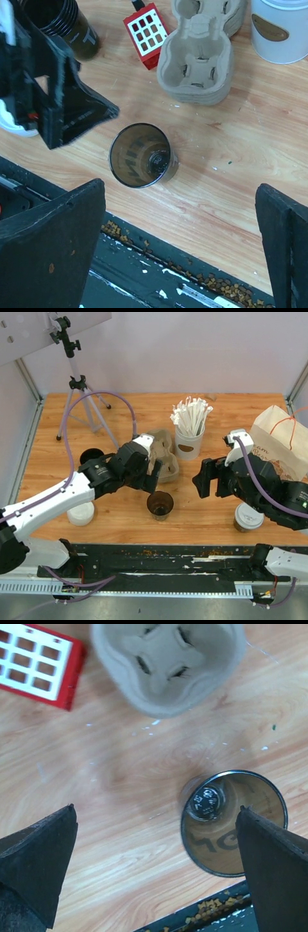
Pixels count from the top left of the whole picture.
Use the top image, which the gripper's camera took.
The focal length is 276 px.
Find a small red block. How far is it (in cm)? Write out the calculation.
Pixel: (146, 26)
Endpoints: (133, 44), (165, 27)
Apparent span = sqrt((165 - 133)^2 + (44 - 27)^2) = 36 px
Real span ≈ 6.2 cm
Distance = focal length * real span / apparent span = 276 * 6.2 / 36 = 47.5 cm
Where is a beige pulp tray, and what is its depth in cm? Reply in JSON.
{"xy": [197, 58], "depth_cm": 43.4}
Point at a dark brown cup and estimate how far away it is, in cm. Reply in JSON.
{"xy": [140, 155], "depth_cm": 44.6}
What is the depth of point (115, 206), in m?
0.464
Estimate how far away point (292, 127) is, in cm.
42.2
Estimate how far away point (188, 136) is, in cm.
45.7
